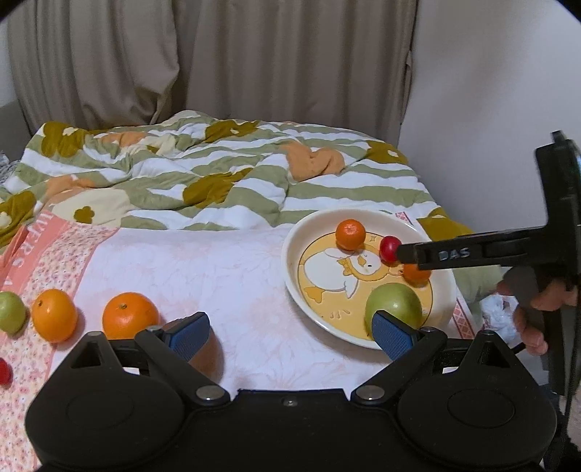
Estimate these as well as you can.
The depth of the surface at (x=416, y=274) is 28.7 centimeters.
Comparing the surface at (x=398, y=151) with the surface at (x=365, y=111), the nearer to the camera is the surface at (x=398, y=151).
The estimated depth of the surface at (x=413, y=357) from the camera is 7.8 centimeters.
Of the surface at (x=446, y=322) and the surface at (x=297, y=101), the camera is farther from the surface at (x=297, y=101).
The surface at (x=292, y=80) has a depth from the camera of 111.0 centimeters.
